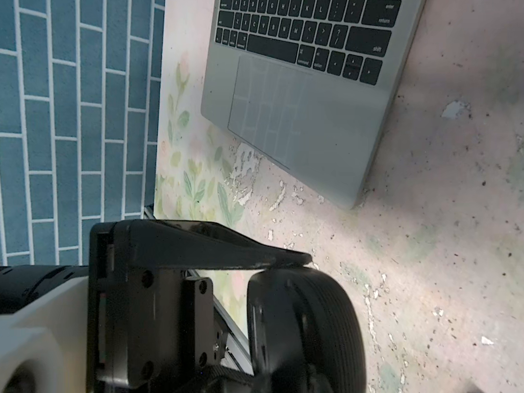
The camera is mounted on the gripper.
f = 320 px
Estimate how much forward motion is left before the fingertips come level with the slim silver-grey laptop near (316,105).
about 24.1 cm
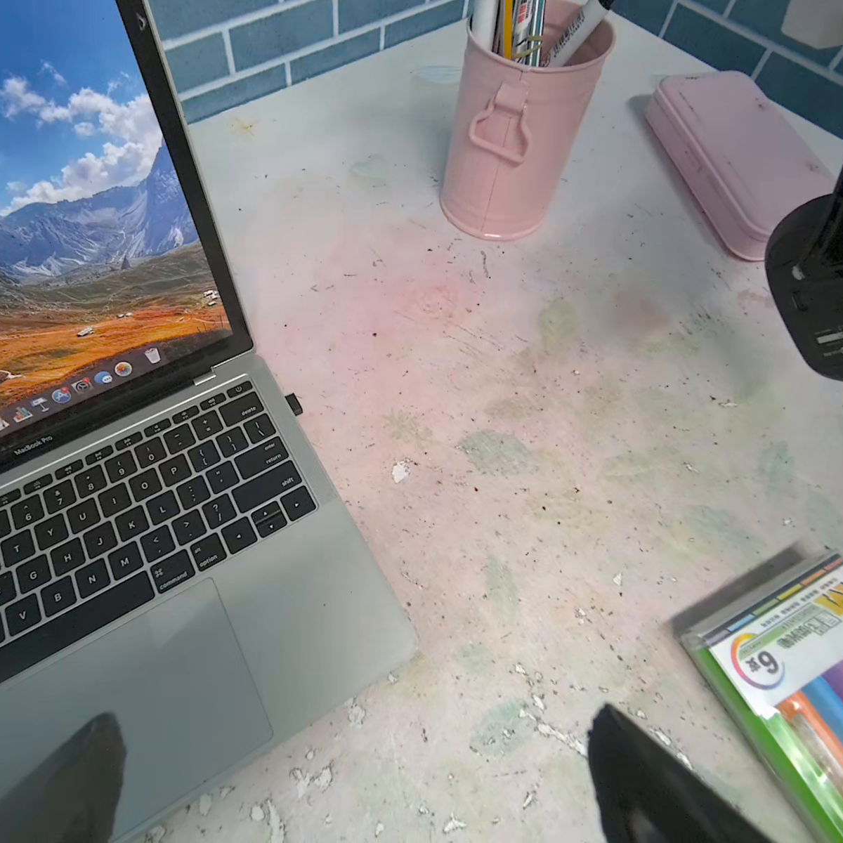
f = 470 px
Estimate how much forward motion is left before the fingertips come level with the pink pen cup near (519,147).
about 30.8 cm
